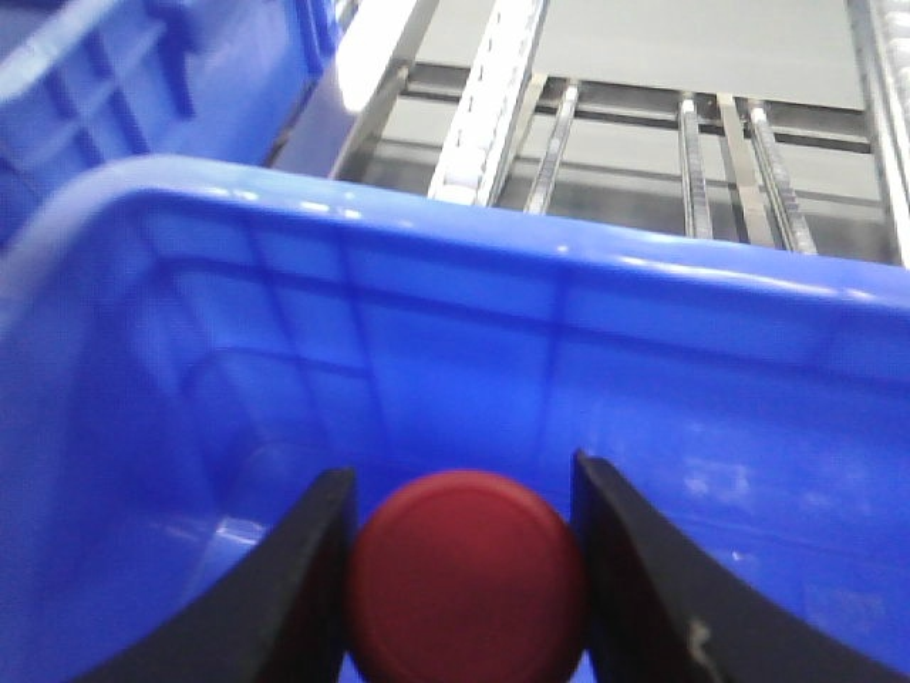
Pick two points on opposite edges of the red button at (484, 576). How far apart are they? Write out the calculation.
Physical size ~ 3.3 cm
Edge pixels: (349, 576), (585, 576)
Size in the image = 585 - 349 = 236 px
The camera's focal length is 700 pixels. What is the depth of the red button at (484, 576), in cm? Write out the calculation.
Distance from the camera = focal length * physical size / size in the image = 700 * 3.3 / 236 = 9.8 cm
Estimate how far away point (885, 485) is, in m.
0.236
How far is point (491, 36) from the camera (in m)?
0.553
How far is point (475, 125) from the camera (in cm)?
47.0
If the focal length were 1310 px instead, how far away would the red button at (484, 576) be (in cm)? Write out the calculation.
Distance from the camera = focal length * physical size / size in the image = 1310 * 3.3 / 236 = 18.3 cm
